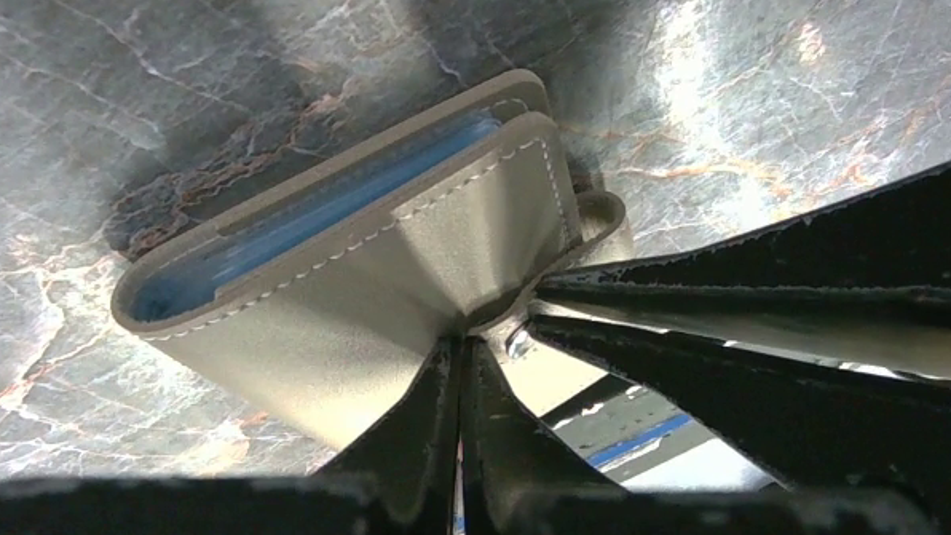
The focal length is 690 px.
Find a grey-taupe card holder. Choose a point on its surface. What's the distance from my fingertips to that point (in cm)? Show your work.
Where the fingertips would meet: pixel (459, 350), depth ≈ 14.9 cm
Grey-taupe card holder: pixel (390, 253), depth ≈ 11.5 cm
Ahead = object depth - fingertip depth = 11.5 - 14.9 = -3.4 cm
Right of the fingertips ≈ -1.1 cm
Down from the fingertips ≈ -2.0 cm
Straight-line distance = √(ahead² + right² + down²) = √((-3.4)² + (-1.1)² + (-2.0)²) = 4.1 cm
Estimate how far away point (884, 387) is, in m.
0.074
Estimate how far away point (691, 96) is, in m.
0.134
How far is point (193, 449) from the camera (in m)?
0.170
